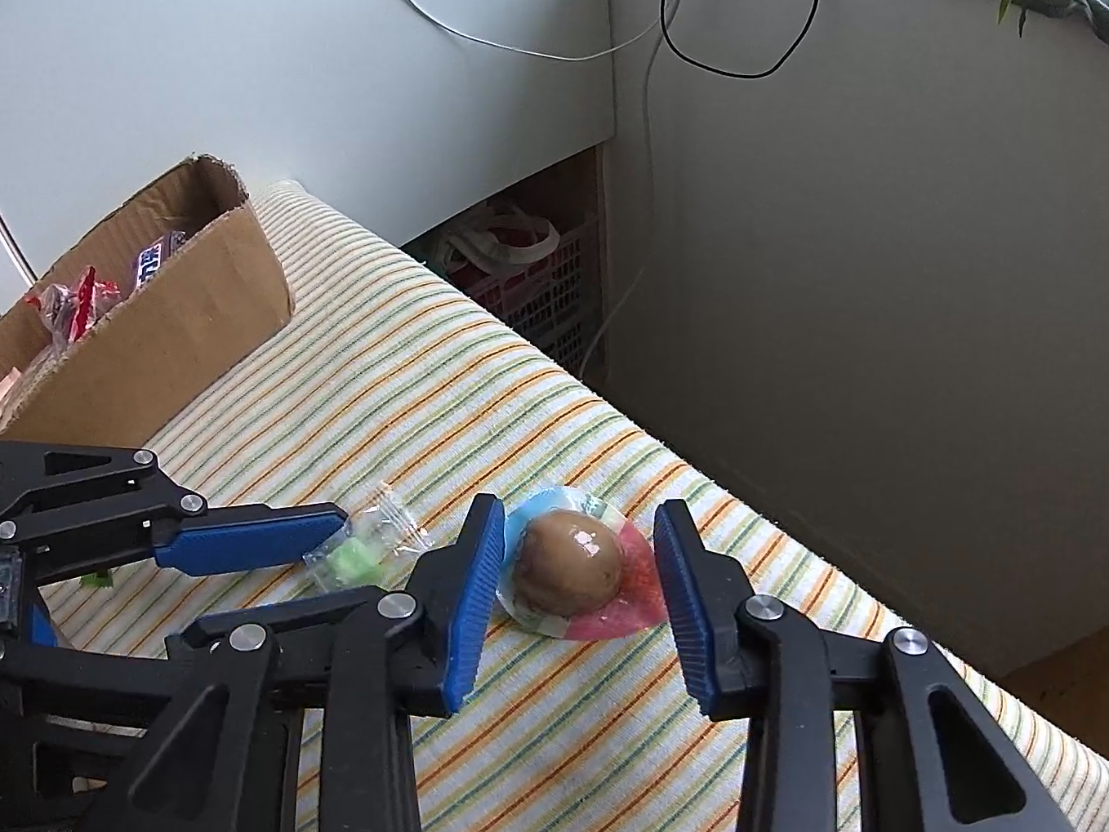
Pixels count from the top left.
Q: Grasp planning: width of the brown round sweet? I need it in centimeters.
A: 2.5 cm
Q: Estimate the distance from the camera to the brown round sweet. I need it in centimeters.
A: 11.3 cm
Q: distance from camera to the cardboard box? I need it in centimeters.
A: 16.5 cm
